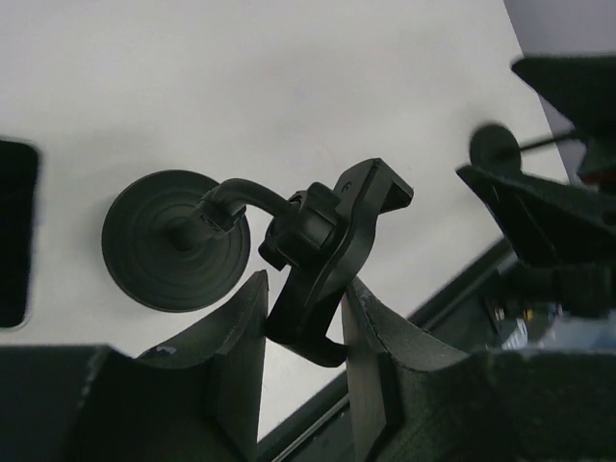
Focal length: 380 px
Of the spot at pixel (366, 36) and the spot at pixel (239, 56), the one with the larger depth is the spot at pixel (366, 36).
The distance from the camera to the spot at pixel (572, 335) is 677 mm.
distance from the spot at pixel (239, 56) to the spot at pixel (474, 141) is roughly 382 mm
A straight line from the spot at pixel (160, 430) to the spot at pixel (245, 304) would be 55 mm long.
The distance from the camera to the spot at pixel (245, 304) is 107 mm.
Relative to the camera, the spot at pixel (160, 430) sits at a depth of 53 mm.
